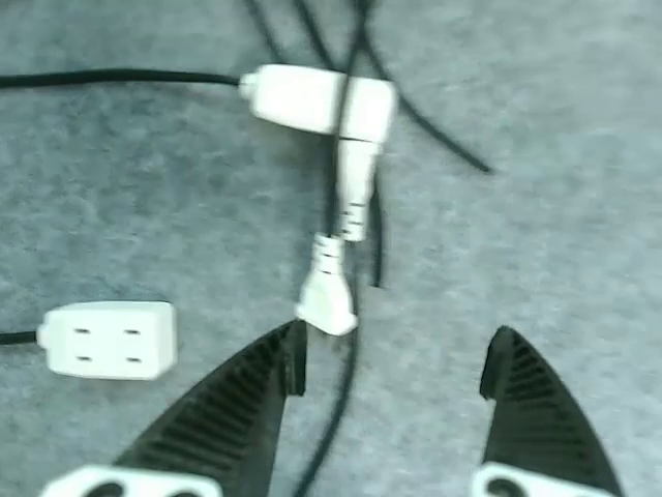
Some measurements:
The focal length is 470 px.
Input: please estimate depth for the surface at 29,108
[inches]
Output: 7.8 inches
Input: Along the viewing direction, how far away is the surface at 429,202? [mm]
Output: 196 millimeters
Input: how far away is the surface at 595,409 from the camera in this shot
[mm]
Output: 204 millimeters
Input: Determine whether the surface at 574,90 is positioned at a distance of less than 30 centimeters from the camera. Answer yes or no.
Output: yes
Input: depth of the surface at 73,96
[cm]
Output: 19.7 centimeters
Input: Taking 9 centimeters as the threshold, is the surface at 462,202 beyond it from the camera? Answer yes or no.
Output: yes
